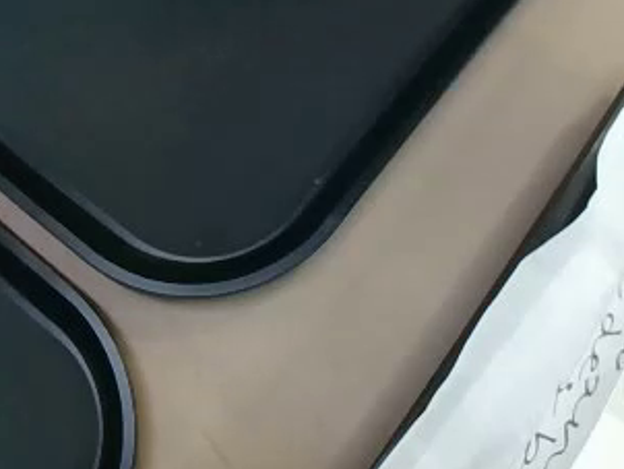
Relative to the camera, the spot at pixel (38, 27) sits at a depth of 28 centimetres.
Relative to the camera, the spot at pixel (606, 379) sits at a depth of 20 centimetres.
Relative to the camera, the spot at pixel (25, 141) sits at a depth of 27 centimetres.
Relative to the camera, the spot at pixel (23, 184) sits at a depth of 26 centimetres.
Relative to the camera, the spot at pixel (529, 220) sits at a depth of 27 centimetres.
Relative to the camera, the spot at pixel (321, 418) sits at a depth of 25 centimetres.
